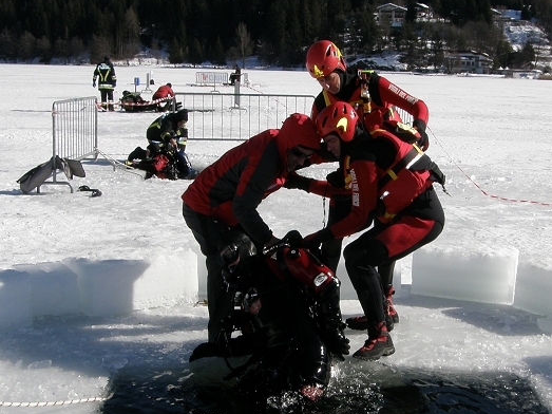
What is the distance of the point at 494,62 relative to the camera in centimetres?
7949

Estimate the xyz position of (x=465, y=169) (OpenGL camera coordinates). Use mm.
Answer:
(3021, 596, -11600)

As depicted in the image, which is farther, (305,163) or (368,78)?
(368,78)

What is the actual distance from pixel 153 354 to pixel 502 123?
53.2 ft

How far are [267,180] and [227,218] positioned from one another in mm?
526

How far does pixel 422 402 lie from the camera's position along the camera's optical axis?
3.94 m

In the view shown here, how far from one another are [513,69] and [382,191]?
77465 mm

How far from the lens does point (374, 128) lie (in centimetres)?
489

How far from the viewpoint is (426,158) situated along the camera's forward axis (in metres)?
4.54

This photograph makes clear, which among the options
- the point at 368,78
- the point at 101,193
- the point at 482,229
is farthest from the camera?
the point at 101,193

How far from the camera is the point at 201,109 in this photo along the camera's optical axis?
2140 centimetres

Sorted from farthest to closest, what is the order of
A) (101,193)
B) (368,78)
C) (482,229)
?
(101,193) > (482,229) > (368,78)

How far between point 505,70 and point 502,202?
66092 millimetres

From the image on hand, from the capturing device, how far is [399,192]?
443 cm

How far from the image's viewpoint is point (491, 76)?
58.4 metres

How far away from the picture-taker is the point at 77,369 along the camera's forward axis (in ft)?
13.9

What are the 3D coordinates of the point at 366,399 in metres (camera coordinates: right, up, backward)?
(0.49, -1.04, -3.92)

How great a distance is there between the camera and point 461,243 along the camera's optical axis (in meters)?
7.04

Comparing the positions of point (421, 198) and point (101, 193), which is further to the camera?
point (101, 193)

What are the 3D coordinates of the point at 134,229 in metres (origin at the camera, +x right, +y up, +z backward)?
(-1.48, -0.24, -7.62)

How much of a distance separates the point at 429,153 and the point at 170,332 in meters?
9.11

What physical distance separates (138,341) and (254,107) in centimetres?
1748
